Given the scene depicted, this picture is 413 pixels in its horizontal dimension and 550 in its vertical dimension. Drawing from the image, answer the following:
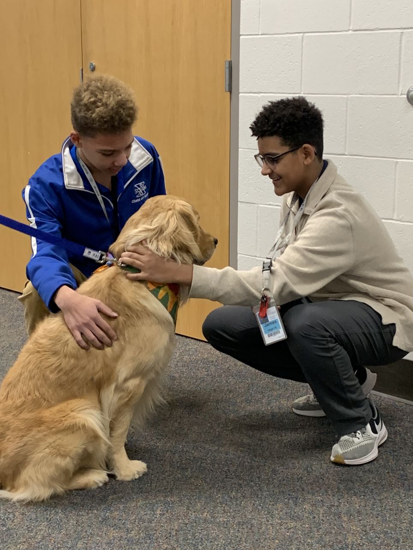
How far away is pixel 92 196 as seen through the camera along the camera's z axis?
247cm

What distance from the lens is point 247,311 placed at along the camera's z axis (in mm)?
2572

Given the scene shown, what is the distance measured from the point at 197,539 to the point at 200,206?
74.6 inches

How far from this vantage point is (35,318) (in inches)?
102

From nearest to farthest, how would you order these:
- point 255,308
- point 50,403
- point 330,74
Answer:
point 50,403 → point 255,308 → point 330,74

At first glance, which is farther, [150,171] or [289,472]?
[150,171]

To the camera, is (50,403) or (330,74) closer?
(50,403)

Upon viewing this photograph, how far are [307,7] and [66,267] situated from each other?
4.90 feet

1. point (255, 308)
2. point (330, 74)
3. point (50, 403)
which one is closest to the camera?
point (50, 403)

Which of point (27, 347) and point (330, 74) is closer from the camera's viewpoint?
point (27, 347)

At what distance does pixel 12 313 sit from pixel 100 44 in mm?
1601

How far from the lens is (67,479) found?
206 cm

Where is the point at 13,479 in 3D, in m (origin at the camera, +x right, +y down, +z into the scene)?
(-0.57, 0.60, 2.01)

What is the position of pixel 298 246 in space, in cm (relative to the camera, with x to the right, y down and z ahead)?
(29, -9, 218)

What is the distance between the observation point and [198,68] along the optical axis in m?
3.30

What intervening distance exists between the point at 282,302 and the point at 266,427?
0.57 meters

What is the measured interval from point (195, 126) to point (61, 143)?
1.02m

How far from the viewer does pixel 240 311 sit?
102 inches

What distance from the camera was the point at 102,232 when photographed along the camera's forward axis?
8.37 ft

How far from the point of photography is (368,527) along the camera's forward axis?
1.92 metres

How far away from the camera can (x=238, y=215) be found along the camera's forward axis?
10.8 ft

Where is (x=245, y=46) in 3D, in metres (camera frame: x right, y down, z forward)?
(0.18, -1.03, 3.10)

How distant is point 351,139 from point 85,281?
1.28 metres
